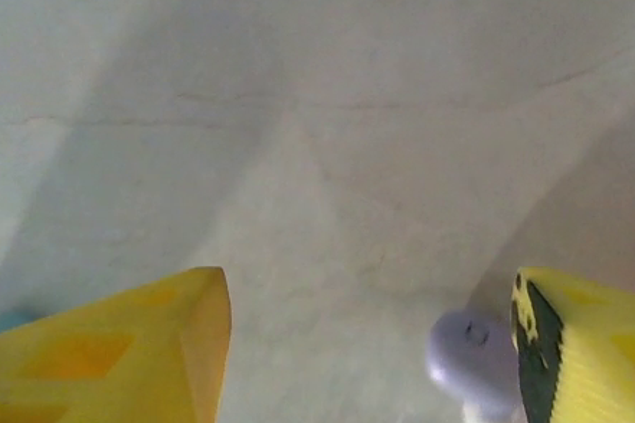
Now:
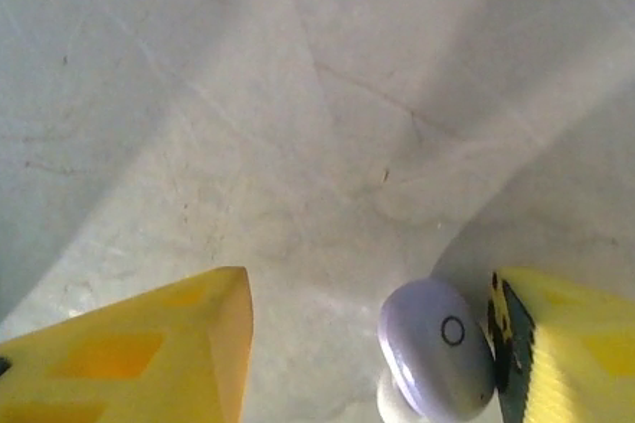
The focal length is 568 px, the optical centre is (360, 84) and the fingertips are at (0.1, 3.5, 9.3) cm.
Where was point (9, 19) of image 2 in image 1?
[98, 153]
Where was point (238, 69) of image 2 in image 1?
[266, 182]
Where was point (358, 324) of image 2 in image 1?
[371, 382]
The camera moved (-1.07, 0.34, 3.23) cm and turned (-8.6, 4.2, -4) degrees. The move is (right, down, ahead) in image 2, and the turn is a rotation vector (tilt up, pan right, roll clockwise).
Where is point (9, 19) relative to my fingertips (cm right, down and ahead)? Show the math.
In image 1: (98, 153)
Lens distortion: small
Corrected for the turn = (98, 153) rotated by (8.6, -4.2, 4) degrees = (46, 48)
Parallax in x = 46 - 9 = 37 px
Pixels from centre = 46 - 360 = -314 px
Depth = (focal length · move right - pixels from centre · move ahead) / parallax = (568 · (-1.07) - (-314) · 3.23) / 37 = (-607.76 - (-1014.22)) / 37 = 406.46 / 37 = 11.0 cm
Right of the camera = (x - centre x) · depth / focal length = (9 - 360) · 11.0 / 568 = -6.8 cm
Down from the camera = (y - centre y) · depth / focal length = (19 - 84) · 11.0 / 568 = -1.3 cm
Offset = (right, down, depth) - fingertips = (-6.8, -1.3, 11.0) - (0.1, 3.5, 9.3) = (-6.9, -4.8, 1.7) cm
Between the fingers? no
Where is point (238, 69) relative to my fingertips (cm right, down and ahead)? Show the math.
In image 1: (266, 182)
Lens distortion: small
Corrected for the turn = (266, 182) rotated by (8.6, -4.2, 4) degrees = (220, 88)
Parallax in y = 88 - 69 = 19 px
Pixels from centre = 88 - 84 = 4 px
Depth = (focal length · move down - pixels from centre · move ahead) / parallax = (568 · 0.34 - 4 · 3.23) / 19 = (193.12 - 12.92) / 19 = 180.2 / 19 = 9.5 cm
Right of the camera = (x - centre x) · depth / focal length = (238 - 360) · 9.5 / 568 = -2.0 cm
Down from the camera = (y - centre y) · depth / focal length = (69 - 84) · 9.5 / 568 = -0.3 cm
Offset = (right, down, depth) - fingertips = (-2.0, -0.3, 9.5) - (0.1, 3.5, 9.3) = (-2.1, -3.8, 0.2) cm
Between the fingers? no
